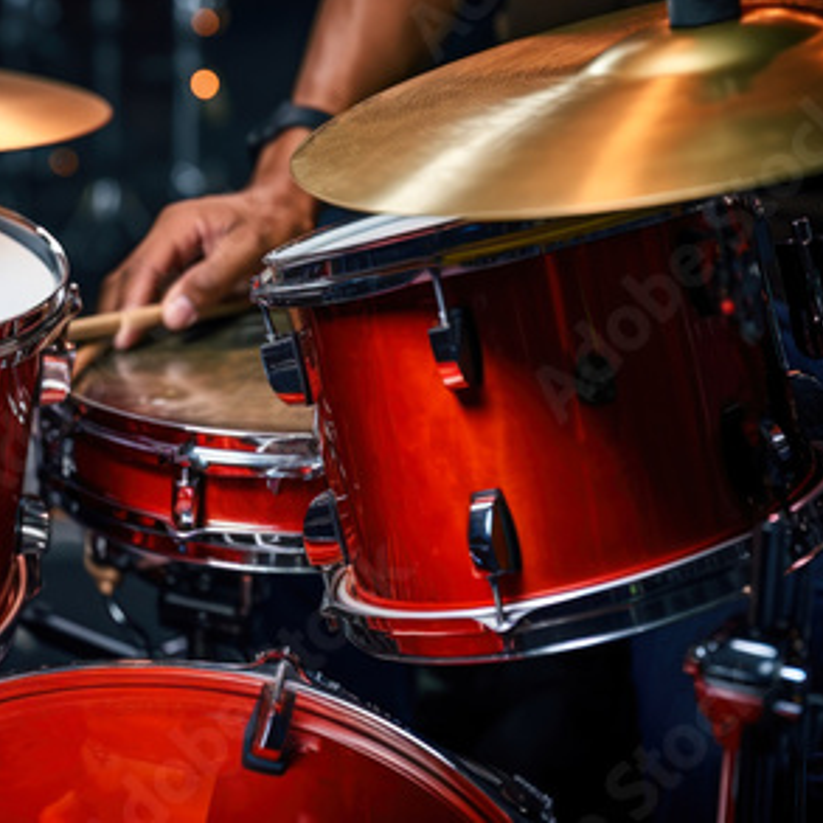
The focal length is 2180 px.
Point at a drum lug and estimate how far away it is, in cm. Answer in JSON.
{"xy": [492, 543], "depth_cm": 109.4}
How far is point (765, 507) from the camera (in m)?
1.097
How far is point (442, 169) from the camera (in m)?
1.019
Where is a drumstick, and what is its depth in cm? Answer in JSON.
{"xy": [139, 321], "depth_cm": 152.2}
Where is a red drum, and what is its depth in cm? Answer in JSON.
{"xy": [540, 422], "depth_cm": 108.7}
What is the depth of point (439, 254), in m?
1.075
